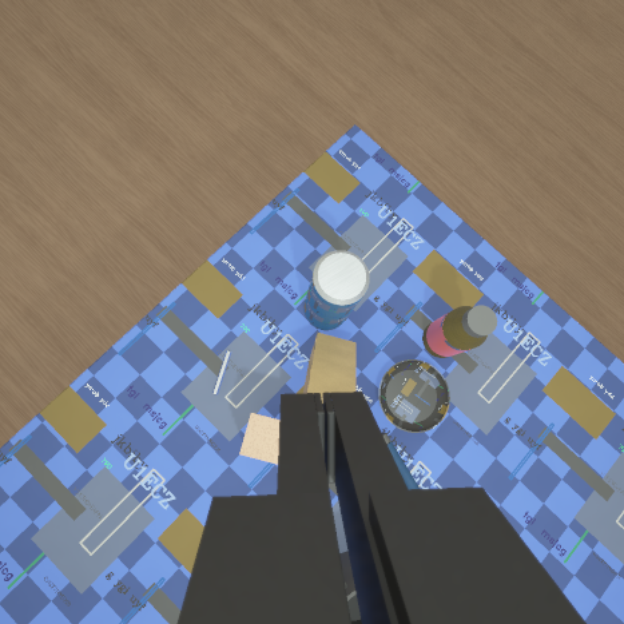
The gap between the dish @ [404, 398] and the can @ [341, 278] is 7.5 cm.
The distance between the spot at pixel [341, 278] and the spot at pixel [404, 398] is 19.0 cm.
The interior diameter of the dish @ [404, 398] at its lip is 8.0 cm.
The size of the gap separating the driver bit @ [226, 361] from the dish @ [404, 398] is 17.4 cm.
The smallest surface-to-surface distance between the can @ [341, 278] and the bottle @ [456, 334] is 9.5 cm.
